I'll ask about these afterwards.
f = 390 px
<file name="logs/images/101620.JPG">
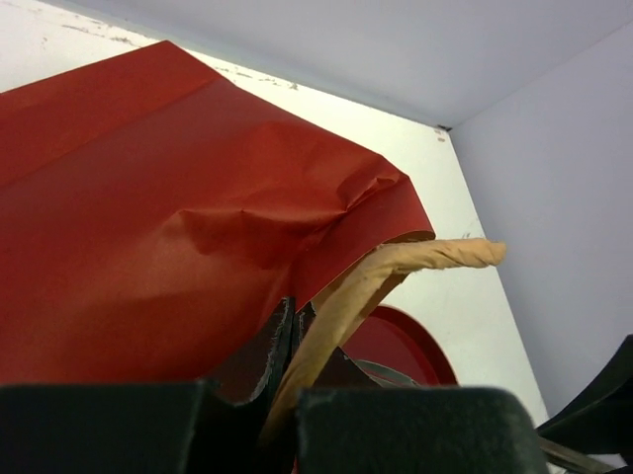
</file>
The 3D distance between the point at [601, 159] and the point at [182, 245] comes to 0.79 m.
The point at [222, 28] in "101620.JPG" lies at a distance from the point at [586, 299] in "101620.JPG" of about 0.78 m.
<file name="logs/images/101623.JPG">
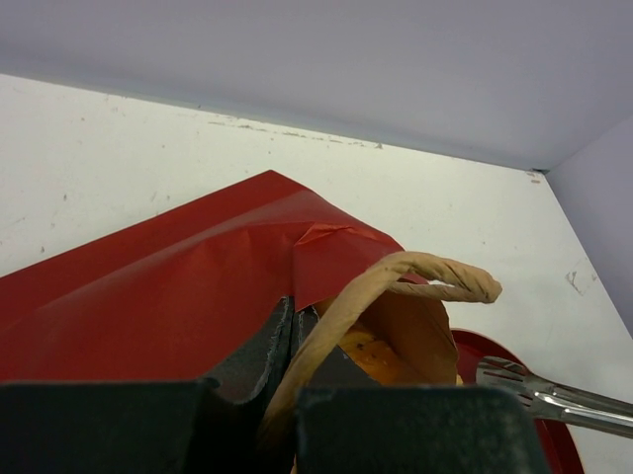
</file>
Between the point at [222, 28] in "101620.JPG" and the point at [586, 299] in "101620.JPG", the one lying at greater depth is the point at [586, 299] in "101620.JPG".
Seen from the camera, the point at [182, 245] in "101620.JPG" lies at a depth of 0.21 m.
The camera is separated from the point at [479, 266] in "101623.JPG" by 0.61 m.
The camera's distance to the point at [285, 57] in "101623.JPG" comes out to 0.52 m.
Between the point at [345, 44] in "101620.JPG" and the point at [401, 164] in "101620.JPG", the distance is 0.22 m.
